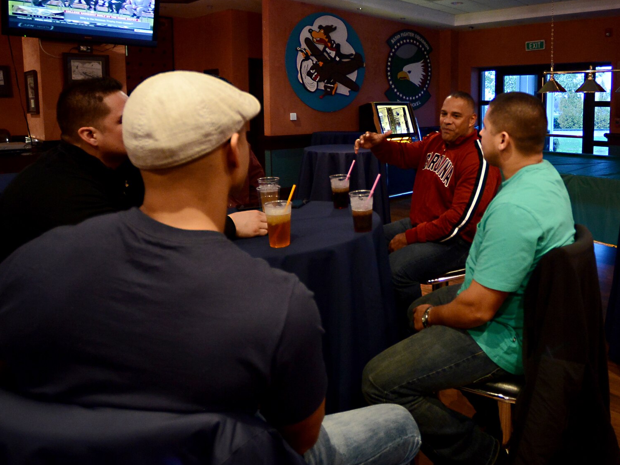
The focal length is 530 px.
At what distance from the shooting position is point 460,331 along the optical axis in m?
1.57

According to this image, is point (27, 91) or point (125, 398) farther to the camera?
point (27, 91)

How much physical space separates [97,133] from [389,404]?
4.48 ft

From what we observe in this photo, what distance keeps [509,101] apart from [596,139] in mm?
8604

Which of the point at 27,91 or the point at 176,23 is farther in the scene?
the point at 176,23

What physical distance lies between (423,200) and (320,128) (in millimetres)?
5260

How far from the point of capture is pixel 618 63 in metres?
8.63

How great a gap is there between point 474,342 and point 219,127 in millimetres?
1052

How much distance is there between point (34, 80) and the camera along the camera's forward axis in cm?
496

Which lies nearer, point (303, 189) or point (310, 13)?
point (303, 189)

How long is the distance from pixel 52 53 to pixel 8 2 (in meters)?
0.97

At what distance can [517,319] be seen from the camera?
153 centimetres

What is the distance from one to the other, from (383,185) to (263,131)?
128 inches

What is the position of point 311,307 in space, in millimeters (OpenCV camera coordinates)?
(1, 108, 759)

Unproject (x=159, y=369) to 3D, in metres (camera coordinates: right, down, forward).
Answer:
(-0.20, 0.18, 0.68)

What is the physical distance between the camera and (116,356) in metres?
0.68

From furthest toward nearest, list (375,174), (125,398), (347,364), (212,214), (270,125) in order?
(270,125), (375,174), (347,364), (212,214), (125,398)

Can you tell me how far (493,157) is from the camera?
1.72 metres

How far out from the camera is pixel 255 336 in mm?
702

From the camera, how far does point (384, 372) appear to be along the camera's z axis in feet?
5.06

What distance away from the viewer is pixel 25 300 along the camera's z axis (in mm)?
727

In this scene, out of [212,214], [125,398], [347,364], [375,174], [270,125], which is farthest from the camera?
[270,125]

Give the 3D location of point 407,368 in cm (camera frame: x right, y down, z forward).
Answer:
(27, 39, 152)
